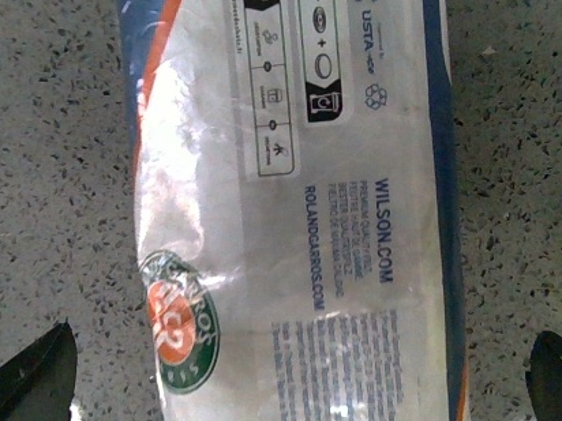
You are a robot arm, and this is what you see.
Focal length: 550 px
Using depth, how far is the spot at (161, 259) from the spot at (210, 228)?
approximately 0.5 in
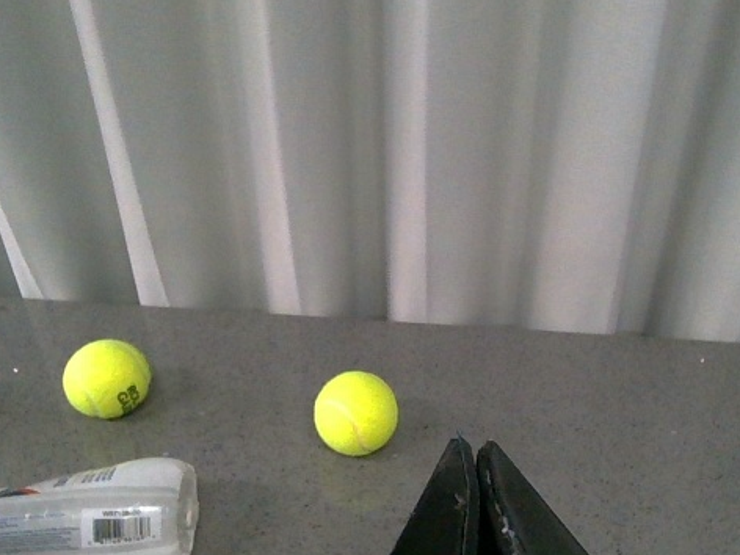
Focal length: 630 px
Using depth, how far is the spot at (239, 518) from the spot at (571, 337)?
approximately 15.8 in
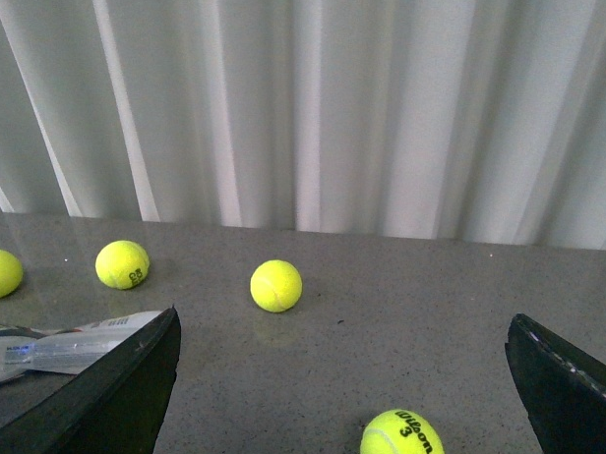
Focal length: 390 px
Using depth, how far is the spot at (88, 428) from the spot at (333, 272)?
approximately 21.6 in
